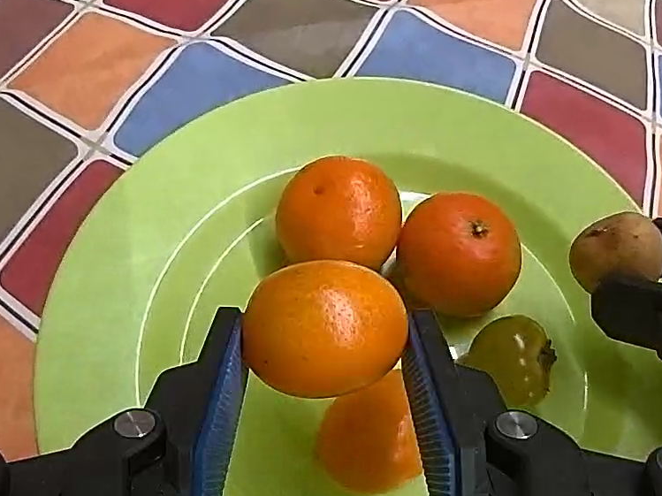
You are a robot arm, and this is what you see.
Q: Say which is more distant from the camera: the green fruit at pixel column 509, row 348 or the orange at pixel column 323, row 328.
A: the green fruit
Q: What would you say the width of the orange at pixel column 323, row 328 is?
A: 3 centimetres
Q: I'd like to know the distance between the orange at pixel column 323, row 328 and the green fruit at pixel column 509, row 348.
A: 7 centimetres
